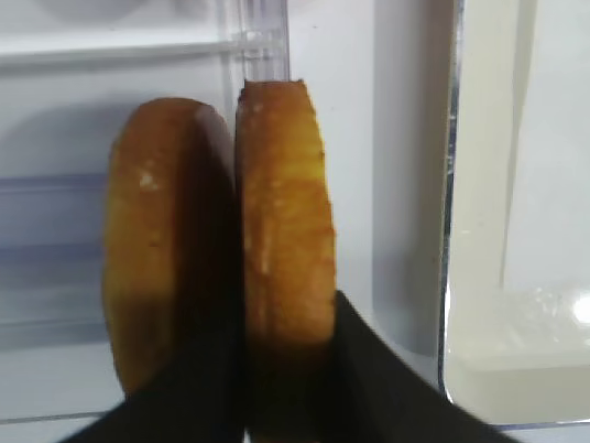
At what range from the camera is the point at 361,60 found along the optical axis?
0.646ft

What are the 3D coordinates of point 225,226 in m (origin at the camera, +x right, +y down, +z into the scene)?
(-0.019, 0.001, 0.143)

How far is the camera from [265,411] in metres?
0.099

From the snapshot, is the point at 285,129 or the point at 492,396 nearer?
the point at 285,129

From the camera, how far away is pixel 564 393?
0.791ft

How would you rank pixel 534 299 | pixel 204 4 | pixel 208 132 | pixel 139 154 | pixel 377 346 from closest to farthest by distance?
pixel 377 346 < pixel 139 154 < pixel 208 132 < pixel 204 4 < pixel 534 299

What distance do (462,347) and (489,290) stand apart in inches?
1.14

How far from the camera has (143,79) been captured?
0.196 metres

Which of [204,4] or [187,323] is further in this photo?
[204,4]

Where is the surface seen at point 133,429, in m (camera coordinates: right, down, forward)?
(-0.019, 0.025, 0.066)

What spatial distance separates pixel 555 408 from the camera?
0.776 ft

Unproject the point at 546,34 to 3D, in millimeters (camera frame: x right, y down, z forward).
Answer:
(90, -67, 195)

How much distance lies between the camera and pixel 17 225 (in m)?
0.214

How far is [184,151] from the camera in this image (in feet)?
0.411

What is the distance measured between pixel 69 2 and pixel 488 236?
0.181 meters

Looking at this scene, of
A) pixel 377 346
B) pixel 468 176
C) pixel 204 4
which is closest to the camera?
pixel 377 346

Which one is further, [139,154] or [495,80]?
[495,80]

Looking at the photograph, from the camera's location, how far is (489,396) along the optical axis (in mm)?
239

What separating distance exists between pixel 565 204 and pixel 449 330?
0.070 m

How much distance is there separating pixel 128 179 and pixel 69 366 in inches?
6.10

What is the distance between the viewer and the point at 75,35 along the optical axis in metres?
0.189

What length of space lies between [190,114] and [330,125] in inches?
3.24

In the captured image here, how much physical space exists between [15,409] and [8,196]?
102 millimetres
